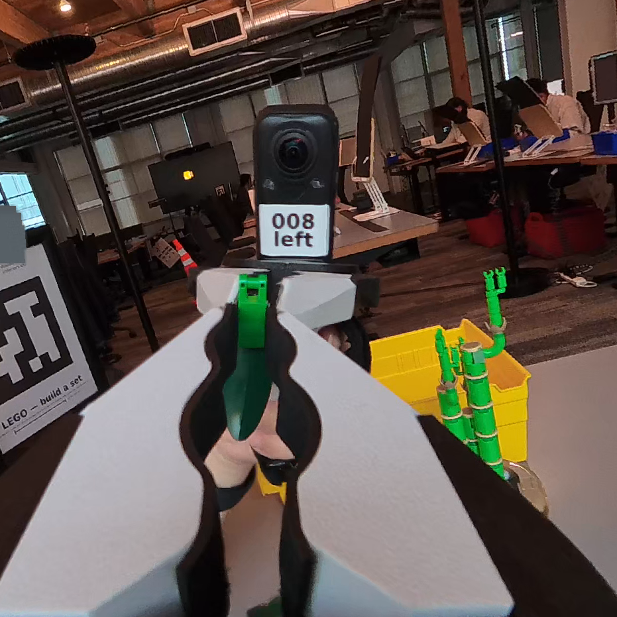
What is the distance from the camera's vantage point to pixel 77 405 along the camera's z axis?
84.9cm

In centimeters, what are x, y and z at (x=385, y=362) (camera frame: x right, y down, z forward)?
(10.2, 7.9, 76.0)

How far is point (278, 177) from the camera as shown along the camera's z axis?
0.298 metres

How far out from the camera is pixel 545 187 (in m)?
3.936

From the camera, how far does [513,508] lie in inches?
3.07

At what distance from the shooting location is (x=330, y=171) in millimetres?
297

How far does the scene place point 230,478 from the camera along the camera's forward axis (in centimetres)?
33.6

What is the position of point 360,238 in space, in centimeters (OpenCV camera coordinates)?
(15.9, -22.7, 186.1)

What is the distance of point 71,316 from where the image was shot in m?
0.851

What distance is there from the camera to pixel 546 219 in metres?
3.850

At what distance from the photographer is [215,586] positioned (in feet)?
1.516
